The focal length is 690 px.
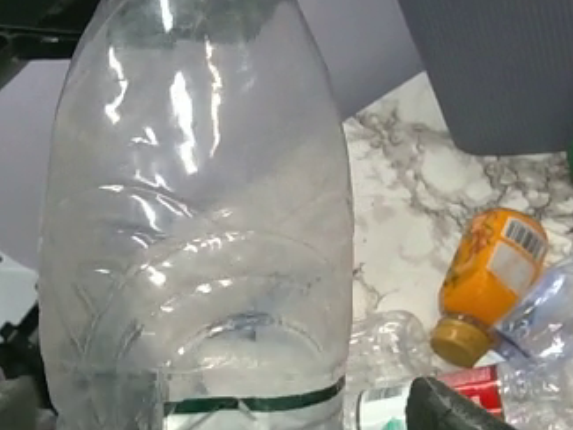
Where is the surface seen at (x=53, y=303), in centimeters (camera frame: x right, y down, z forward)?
(-4.1, 1.6, 11.8)

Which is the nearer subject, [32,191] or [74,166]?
[74,166]

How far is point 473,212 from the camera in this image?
0.646 metres

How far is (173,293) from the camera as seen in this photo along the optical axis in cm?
10.8

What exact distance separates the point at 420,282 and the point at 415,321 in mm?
107

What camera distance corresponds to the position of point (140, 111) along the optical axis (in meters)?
0.117

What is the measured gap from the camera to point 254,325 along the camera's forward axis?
0.109 m

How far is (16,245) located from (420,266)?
0.497 m

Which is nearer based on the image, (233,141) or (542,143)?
(233,141)

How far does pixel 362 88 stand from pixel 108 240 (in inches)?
32.58

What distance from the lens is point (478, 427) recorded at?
10.6 centimetres

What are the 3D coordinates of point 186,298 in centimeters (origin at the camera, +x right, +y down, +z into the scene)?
(-1.6, 1.3, 10.8)

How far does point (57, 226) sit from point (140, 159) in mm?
20

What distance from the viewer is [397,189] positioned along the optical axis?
720mm

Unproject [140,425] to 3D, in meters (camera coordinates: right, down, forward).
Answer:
(-0.023, 0.033, 0.105)

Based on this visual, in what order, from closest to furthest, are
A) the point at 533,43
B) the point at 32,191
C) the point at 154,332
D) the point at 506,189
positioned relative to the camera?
1. the point at 154,332
2. the point at 533,43
3. the point at 506,189
4. the point at 32,191

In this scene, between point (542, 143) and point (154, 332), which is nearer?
point (154, 332)

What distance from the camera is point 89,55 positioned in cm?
12.5

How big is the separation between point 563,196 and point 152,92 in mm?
563

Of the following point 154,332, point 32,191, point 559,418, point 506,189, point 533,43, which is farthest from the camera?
point 32,191

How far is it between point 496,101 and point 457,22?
0.281 feet

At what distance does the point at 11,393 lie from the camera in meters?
0.128

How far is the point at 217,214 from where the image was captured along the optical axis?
11.2 centimetres
